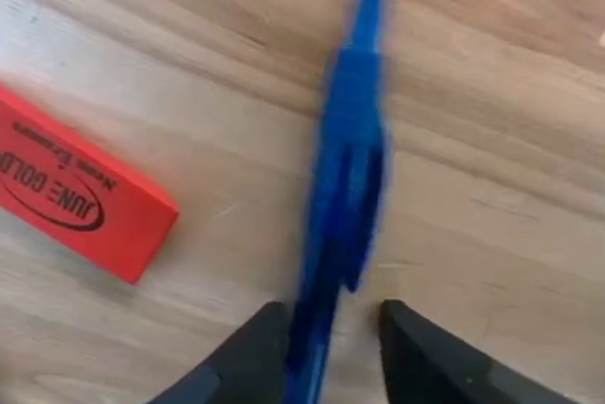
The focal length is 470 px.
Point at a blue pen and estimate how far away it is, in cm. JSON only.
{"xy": [353, 150], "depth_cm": 9.1}
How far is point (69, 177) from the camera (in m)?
0.09
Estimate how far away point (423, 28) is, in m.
0.09
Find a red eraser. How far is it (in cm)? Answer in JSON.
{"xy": [8, 150], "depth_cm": 9.0}
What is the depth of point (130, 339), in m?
0.11
